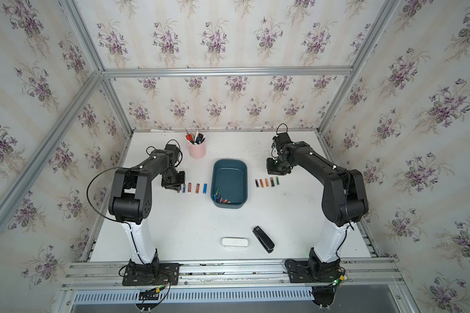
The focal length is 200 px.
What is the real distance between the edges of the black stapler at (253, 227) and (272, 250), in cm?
10.8
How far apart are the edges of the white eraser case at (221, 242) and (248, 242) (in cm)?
10.7
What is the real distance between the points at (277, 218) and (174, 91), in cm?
80.9
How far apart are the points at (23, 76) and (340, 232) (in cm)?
101.6
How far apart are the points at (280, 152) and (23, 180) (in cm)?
79.8
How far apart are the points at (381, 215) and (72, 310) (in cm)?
123.7
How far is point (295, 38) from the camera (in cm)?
88.7
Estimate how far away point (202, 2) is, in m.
0.78
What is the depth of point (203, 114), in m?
1.18
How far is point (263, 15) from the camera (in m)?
0.82
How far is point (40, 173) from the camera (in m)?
0.61
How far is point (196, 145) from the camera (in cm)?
101.5
